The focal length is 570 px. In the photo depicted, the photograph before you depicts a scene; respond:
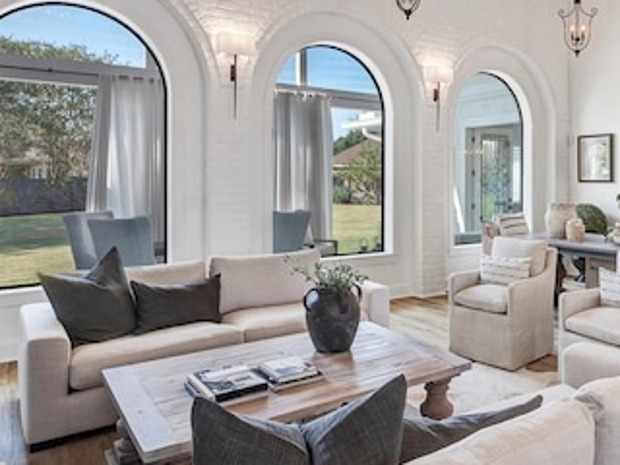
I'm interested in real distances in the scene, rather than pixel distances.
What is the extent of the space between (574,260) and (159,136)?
460 centimetres

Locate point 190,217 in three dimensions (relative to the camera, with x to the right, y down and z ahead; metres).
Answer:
(-0.97, -0.15, 5.14)

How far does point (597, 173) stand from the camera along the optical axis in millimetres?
6765

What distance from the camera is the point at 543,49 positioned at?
6.76 m

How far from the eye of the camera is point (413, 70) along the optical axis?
5.91 meters

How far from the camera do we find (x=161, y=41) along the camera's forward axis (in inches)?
192

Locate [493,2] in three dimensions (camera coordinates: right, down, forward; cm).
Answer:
(219, -276, 634)

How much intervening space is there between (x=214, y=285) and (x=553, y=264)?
7.97 feet

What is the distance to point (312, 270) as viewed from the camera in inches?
167

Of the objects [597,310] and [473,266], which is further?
[473,266]

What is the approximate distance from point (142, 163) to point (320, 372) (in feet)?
10.1

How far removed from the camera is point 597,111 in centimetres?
671

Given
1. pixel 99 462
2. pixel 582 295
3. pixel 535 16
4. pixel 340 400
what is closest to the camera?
pixel 340 400

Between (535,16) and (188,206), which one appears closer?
(188,206)

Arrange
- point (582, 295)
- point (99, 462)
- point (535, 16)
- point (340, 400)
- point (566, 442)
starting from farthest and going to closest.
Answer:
point (535, 16)
point (582, 295)
point (99, 462)
point (340, 400)
point (566, 442)

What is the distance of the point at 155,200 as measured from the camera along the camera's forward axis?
519 cm

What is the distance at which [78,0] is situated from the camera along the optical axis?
181 inches

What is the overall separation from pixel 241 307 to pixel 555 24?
560 cm

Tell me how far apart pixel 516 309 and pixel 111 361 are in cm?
249

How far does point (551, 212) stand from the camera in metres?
5.67

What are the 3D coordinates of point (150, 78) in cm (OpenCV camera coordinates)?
(-131, -132, 504)

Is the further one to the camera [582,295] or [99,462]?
[582,295]

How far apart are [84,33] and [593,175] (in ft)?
19.2
